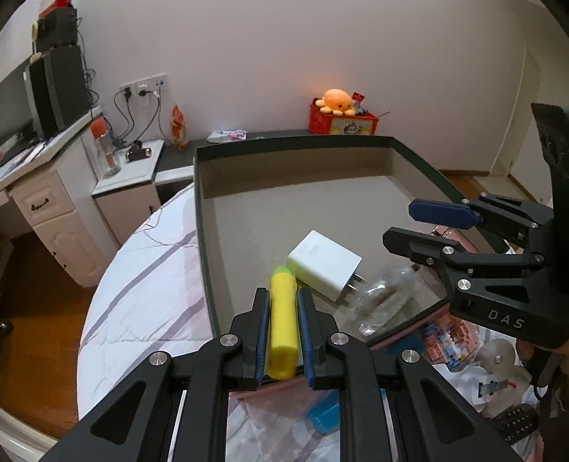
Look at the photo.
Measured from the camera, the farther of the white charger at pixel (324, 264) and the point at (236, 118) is the point at (236, 118).
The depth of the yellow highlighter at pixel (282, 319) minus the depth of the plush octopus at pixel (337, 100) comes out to -87.1 cm.
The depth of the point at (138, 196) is 80.9 cm.
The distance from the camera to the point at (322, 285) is 16.8 cm.
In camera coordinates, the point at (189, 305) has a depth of 16.7 cm.
